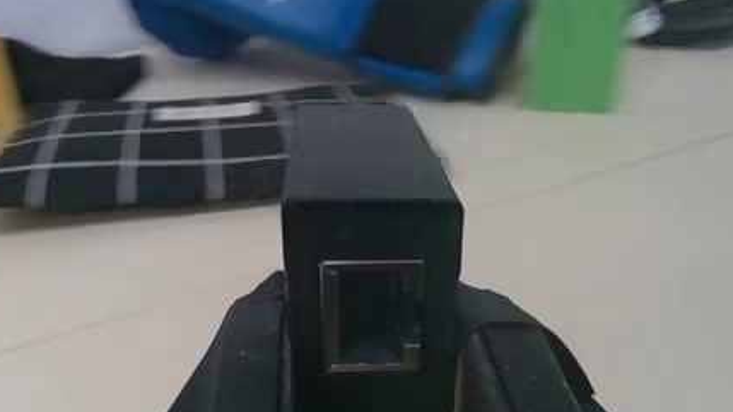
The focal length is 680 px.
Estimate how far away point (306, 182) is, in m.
0.079
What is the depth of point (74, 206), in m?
0.294
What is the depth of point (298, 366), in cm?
7.8
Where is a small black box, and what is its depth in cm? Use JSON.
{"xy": [369, 344], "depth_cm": 7.7}
